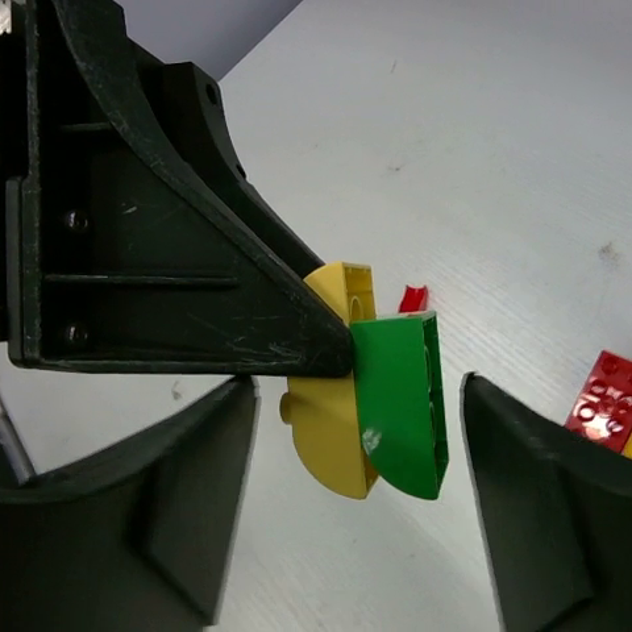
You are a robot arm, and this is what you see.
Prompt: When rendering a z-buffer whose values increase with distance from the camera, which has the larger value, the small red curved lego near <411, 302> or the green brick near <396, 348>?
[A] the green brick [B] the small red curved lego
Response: B

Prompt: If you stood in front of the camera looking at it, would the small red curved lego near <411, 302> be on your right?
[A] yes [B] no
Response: B

